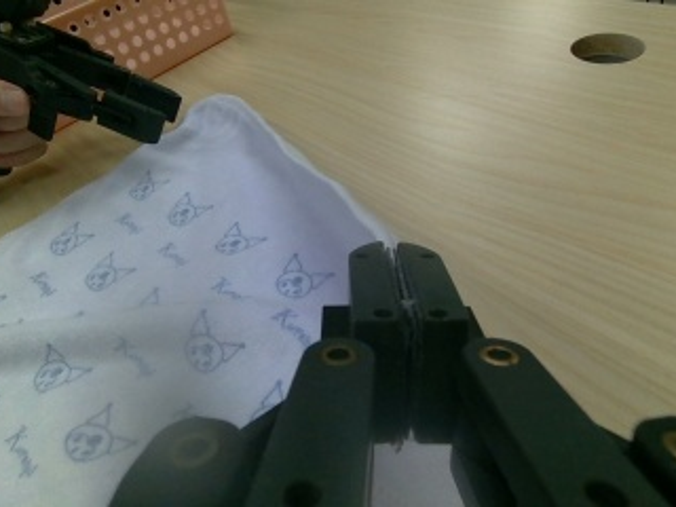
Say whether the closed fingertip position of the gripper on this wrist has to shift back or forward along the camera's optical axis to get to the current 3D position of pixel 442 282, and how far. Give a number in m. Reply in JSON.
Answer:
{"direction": "back", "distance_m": 0.021}

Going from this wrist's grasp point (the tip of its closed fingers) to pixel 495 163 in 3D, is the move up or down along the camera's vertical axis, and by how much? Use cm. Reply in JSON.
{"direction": "up", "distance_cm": 6.0}

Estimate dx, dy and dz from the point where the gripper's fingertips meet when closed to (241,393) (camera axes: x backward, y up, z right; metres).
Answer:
(-0.092, -0.056, -0.054)

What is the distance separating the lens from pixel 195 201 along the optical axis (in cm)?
30.6

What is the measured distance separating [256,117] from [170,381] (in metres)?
0.21

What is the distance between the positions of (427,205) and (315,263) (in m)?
0.07

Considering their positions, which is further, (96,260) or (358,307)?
(96,260)

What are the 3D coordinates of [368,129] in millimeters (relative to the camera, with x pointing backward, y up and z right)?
(-324, 87, 22)

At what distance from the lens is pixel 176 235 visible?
0.940 ft

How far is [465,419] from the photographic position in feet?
0.24

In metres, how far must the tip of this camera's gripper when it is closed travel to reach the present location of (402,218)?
0.15

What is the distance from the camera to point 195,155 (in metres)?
0.34

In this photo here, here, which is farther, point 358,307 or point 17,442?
point 17,442

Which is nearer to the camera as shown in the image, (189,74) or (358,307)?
(358,307)

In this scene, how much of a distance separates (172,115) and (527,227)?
26.8 cm

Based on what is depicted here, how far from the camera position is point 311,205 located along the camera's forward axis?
0.27 m

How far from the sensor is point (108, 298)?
0.857 ft

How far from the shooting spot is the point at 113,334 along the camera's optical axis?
0.785 ft

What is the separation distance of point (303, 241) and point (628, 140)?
7.81 inches

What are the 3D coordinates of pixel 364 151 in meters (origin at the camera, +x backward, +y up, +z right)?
(-0.308, 0.069, 0.018)

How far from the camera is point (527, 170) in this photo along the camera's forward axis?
26.3 cm

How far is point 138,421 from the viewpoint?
0.675 ft

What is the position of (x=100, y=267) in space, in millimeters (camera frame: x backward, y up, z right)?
(-281, -8, -144)

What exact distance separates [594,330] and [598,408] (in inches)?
1.36

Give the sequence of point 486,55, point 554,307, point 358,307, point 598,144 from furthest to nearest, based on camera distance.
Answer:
point 486,55 > point 598,144 > point 554,307 > point 358,307

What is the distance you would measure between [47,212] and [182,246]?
0.13m

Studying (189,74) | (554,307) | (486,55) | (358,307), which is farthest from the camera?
(189,74)
